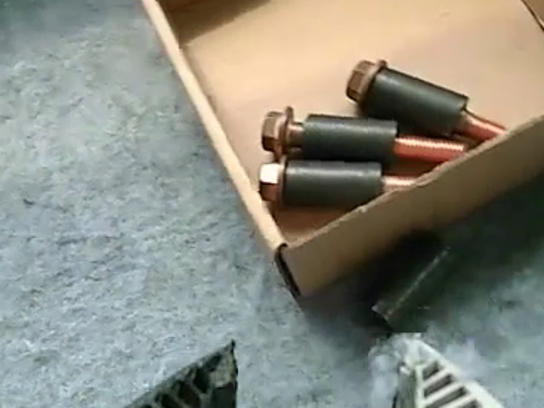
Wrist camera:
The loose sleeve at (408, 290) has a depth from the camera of 218 mm.
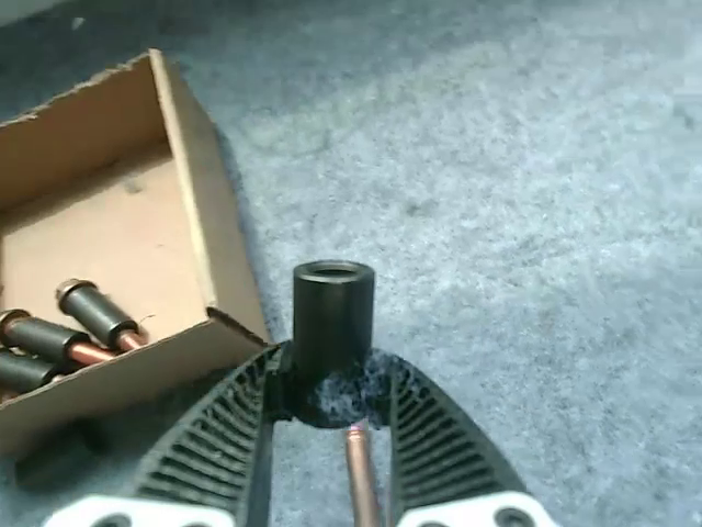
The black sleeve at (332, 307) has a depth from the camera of 105 mm.
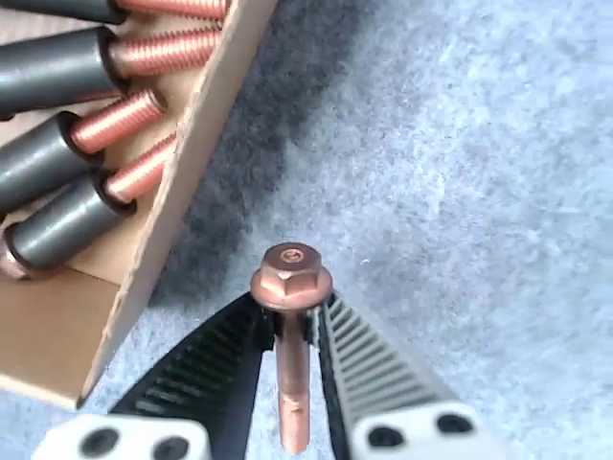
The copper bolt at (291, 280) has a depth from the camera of 109 mm.
